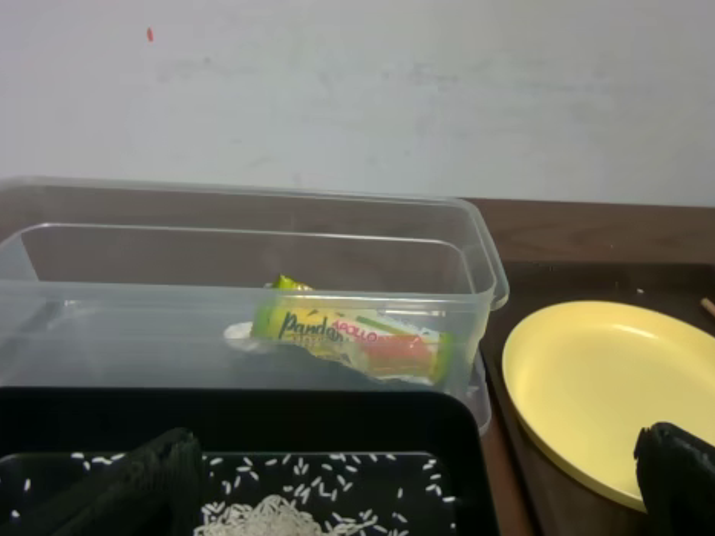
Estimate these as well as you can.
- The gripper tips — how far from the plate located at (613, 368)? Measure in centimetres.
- 30.3 centimetres.
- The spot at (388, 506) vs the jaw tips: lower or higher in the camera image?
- Lower.
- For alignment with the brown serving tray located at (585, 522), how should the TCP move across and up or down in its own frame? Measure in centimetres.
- Right: 8.9 centimetres, then down: 15.7 centimetres.
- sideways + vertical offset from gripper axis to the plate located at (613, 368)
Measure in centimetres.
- Right: 14.3 centimetres, then down: 14.6 centimetres.
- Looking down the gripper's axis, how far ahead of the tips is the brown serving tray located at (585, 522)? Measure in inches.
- 4.1 inches.
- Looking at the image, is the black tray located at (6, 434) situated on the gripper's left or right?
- Left.
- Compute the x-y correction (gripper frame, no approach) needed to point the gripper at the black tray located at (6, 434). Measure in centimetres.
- Left: 21.5 centimetres, then down: 11.5 centimetres.
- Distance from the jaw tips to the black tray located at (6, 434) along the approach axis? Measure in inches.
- 4.9 inches.
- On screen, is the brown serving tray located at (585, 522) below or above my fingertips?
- Below.
